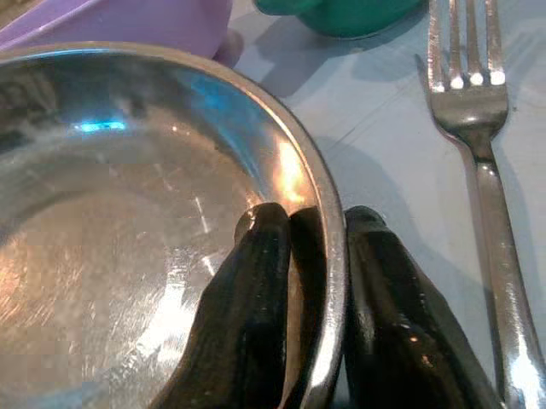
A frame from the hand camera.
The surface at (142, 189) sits 137 millimetres from the camera.
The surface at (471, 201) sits 103 millimetres from the camera.
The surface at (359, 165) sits 122 millimetres from the camera.
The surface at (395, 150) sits 122 millimetres from the camera.
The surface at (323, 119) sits 138 millimetres from the camera.
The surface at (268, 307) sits 62 millimetres from the camera.
